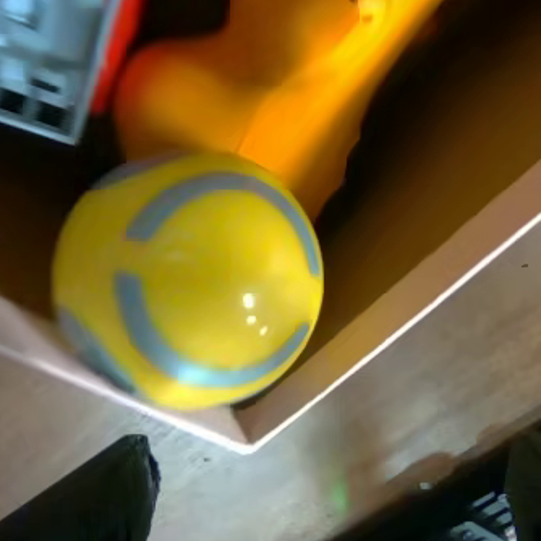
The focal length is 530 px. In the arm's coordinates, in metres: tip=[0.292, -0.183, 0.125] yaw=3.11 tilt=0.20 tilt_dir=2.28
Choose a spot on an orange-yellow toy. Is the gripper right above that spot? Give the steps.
Orange-yellow toy: pixel (256, 93)
Where the gripper would land: (313, 346)
Gap right in the image ≈ -0.009 m
Gap up in the image ≈ 0.047 m
Image right, in the arm's axes = (cos(yaw), sin(yaw)) = (cos(3.11), sin(3.11)) = (-1.000, 0.032)
Image up, in the arm's axes = (-sin(yaw), cos(yaw)) = (-0.032, -1.000)
Move = gap right · image right + gap up · image up = -0.009 · (-1.000, 0.032) + 0.047 · (-0.032, -1.000) = (0.007, -0.047) m
Goal = tip + move = (0.292, -0.183) + (0.007, -0.047) = (0.299, -0.230) m
Length of the move = √(0.007² + (-0.047)²) = 0.048 m
Lined up (within 0.02 m)? 0.048 ≥ 0.02, so no
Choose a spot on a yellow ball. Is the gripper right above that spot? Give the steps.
Yellow ball: pixel (188, 264)
Where the gripper would land: (313, 346)
Gap right in the image ≈ -0.024 m
Gap up in the image ≈ 0.028 m
Image right, in the arm's axes = (cos(yaw), sin(yaw)) = (cos(3.11), sin(3.11)) = (-1.000, 0.032)
Image up, in the arm's axes = (-sin(yaw), cos(yaw)) = (-0.032, -1.000)
Move = gap right · image right + gap up · image up = -0.024 · (-1.000, 0.032) + 0.028 · (-0.032, -1.000) = (0.023, -0.029) m
Goal = tip + move = (0.292, -0.183) + (0.023, -0.029) = (0.315, -0.212) m
Length of the move = √(0.023² + (-0.029)²) = 0.037 m
Lined up (within 0.02 m)? 0.037 ≥ 0.02, so no
